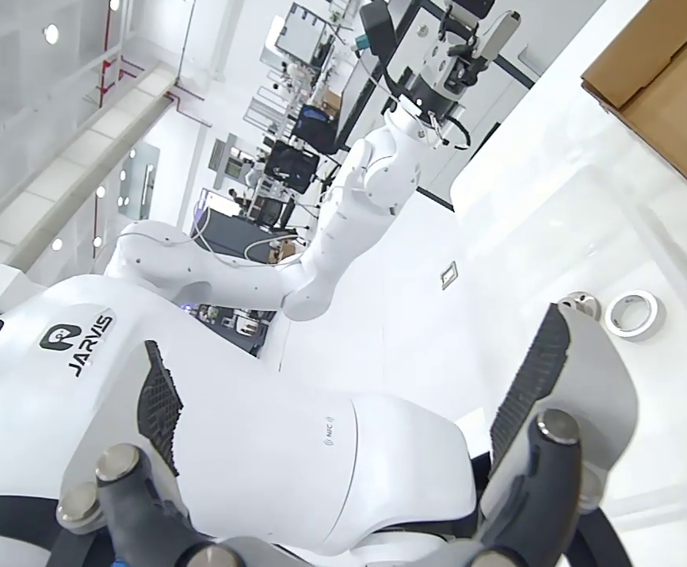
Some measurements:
[request] Next, the distance between pixel <509, 368> and pixel <102, 40>. In meters, please. Answer in a sentence.
[reply] A straight line from pixel <509, 368> to pixel <102, 40> would be 6.87 meters long.
[request] Does the camera see pixel <509, 368> at a greater distance than pixel <88, 38>? Reply YES or NO.
[reply] NO.
[request] Tell me the distance between the camera and pixel <102, 40>. In meters, please. Answer in a sentence.
[reply] The z-distance from the camera to pixel <102, 40> is 5.36 meters.
[request] How far back from the lens is pixel <346, 551> in meters? Answer in a sentence.
[reply] The distance between the lens and pixel <346, 551> is 0.47 meters.
[request] Compute the depth of pixel <122, 185> in camera coordinates. In meters, please. Answer in a sentence.
[reply] From the viewpoint of this photo, pixel <122, 185> is 6.04 meters away.
[request] Distance of pixel <122, 185> relative to pixel <246, 325> in meters? Tell me briefly.
[reply] Straight-line distance, pixel <246, 325> to pixel <122, 185>: 3.32 meters.
